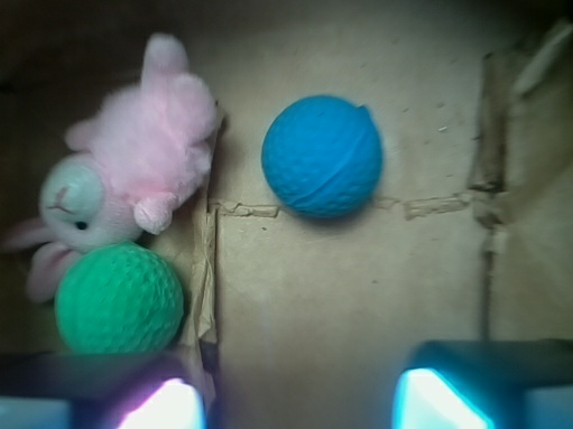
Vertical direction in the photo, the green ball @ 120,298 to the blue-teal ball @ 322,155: up.
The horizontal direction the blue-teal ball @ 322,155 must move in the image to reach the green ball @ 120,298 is left.
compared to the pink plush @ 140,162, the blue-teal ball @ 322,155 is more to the right in this shot.
